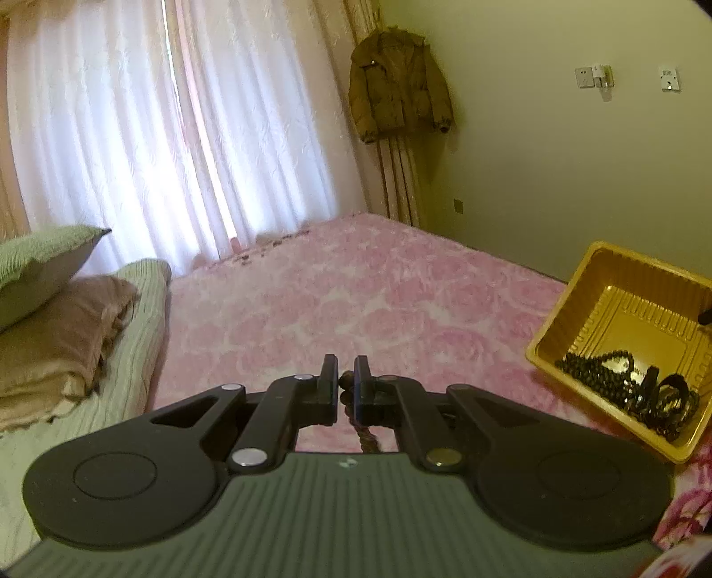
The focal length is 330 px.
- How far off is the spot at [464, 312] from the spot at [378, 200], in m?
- ~1.571 meters
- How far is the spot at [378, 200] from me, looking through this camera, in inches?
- The depth is 80.2 inches.
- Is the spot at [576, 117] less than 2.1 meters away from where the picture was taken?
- yes
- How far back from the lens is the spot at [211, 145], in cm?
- Roughly 155.0 centimeters.
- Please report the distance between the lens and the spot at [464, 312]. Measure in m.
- Close to 0.570 meters.
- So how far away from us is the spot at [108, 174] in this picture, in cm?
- About 139.7 centimeters from the camera.
